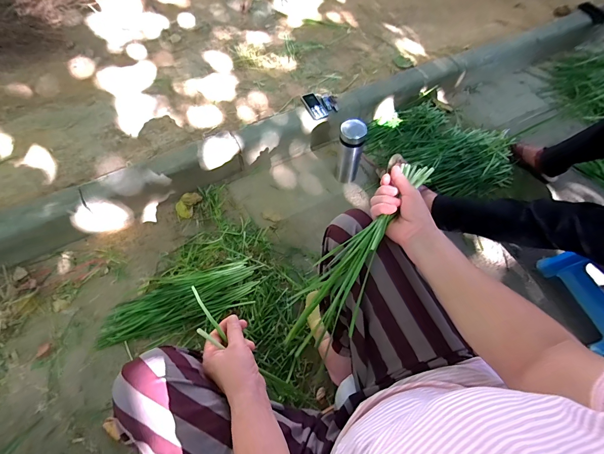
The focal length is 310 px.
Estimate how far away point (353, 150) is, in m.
1.033
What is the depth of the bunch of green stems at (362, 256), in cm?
50.4
